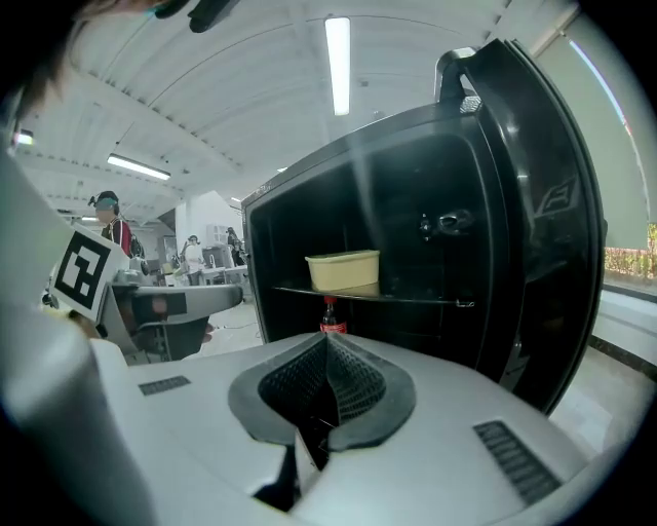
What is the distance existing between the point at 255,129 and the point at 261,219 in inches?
102.89

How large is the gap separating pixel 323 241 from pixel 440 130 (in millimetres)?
335

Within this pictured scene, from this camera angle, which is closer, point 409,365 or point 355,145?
point 409,365

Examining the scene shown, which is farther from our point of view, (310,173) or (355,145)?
(310,173)

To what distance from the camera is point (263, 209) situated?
0.239 meters

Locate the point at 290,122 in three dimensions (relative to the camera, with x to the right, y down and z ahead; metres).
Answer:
(-0.587, -1.997, 1.810)

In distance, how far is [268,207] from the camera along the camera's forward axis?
23.2cm

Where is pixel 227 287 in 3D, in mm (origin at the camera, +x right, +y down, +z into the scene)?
(-95, 26, 127)

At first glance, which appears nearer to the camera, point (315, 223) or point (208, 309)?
point (208, 309)

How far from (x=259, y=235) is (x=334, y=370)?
24.8 cm

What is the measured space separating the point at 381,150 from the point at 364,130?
25 mm

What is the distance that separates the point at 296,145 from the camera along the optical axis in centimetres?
238.2

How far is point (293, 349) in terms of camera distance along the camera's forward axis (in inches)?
3.12

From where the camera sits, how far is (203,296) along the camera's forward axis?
0.362 feet

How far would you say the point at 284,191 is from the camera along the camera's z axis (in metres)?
0.188

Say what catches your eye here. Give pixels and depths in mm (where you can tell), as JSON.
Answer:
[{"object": "container", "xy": [344, 270]}, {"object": "door", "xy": [544, 207]}, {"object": "glass shelf", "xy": [411, 299]}, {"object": "cola bottle", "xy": [329, 320], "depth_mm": 310}]

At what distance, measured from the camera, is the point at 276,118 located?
1686mm

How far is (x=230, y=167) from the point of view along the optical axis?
252.3cm
